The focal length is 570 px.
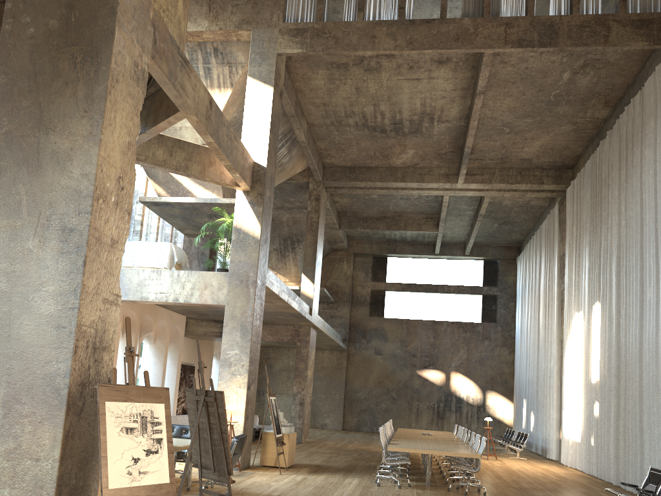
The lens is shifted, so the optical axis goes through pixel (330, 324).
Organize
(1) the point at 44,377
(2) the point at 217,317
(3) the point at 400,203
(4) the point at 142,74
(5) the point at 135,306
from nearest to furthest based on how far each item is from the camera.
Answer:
(1) the point at 44,377
(4) the point at 142,74
(5) the point at 135,306
(2) the point at 217,317
(3) the point at 400,203

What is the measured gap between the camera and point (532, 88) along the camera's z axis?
1386 centimetres

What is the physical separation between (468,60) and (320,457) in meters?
10.2

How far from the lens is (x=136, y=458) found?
4.51m

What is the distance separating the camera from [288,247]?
2483cm

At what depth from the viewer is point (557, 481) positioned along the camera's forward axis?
43.1 ft

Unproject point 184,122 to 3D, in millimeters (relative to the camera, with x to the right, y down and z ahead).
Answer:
(-3564, -4953, 13891)

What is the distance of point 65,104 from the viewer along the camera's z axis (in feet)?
15.8

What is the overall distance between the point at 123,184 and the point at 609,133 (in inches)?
519

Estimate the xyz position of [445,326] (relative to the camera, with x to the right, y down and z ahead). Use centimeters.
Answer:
(556, 8, 2752)

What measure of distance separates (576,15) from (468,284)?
44.9 metres

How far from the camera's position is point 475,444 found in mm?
11482

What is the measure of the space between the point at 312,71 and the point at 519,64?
482cm

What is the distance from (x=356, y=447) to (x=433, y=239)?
41.2ft

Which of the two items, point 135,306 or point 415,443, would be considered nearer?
point 415,443

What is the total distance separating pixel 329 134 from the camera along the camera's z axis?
17.0 metres

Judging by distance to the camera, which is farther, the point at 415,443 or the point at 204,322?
the point at 204,322

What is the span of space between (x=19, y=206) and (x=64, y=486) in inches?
92.0

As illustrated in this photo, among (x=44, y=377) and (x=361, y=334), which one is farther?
(x=361, y=334)

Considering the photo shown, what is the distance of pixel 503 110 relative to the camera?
14.9m

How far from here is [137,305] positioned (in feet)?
50.7

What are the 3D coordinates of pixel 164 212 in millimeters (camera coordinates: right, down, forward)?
(-4473, -3023, 15327)

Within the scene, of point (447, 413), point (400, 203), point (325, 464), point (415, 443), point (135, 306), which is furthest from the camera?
point (447, 413)
